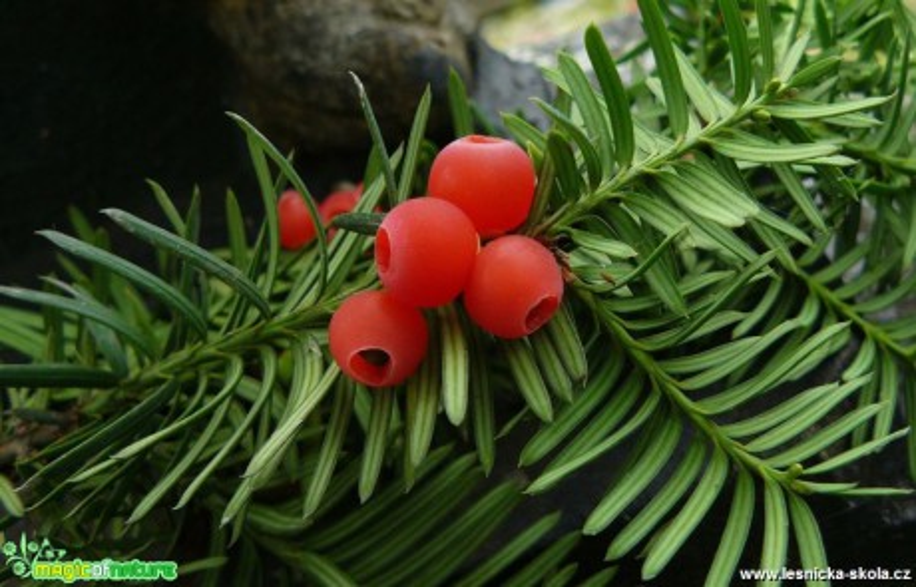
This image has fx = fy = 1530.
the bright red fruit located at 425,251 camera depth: 0.130 meters
